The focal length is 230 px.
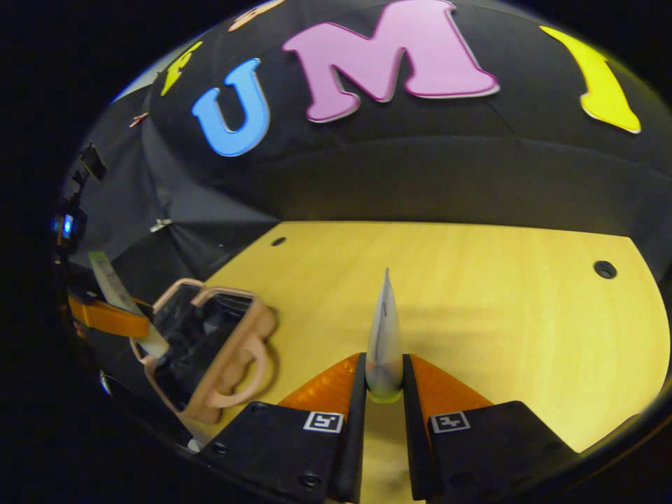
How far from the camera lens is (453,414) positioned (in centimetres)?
5.3

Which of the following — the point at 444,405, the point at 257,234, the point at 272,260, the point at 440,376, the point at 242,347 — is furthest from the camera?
the point at 257,234

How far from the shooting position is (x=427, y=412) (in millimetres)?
61

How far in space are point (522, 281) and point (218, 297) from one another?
0.61 meters

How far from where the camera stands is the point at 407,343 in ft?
0.92

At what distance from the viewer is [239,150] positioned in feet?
1.94

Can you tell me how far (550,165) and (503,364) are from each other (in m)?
0.39

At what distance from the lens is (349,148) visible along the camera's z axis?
0.45 meters

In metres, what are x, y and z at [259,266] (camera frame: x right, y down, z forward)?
(-0.230, 0.046, 0.642)

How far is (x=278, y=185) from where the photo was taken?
0.68 meters

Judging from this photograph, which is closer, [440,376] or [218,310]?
[440,376]

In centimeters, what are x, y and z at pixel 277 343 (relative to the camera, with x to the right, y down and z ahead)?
(-11.0, 17.8, 35.9)

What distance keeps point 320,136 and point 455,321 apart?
0.50m

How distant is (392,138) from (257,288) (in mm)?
491

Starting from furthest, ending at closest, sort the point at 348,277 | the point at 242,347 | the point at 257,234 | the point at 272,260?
the point at 257,234 > the point at 272,260 > the point at 348,277 > the point at 242,347

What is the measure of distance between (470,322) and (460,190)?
30.6 centimetres

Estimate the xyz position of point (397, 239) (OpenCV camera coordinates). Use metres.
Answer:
(0.142, -0.035, 0.511)

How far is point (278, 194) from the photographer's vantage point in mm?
714

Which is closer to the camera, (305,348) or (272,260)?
(305,348)

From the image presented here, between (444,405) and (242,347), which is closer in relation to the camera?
(444,405)

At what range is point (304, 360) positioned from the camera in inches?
12.05

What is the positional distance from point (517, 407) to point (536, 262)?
15.33 inches

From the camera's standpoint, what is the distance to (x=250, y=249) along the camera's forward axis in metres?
0.80
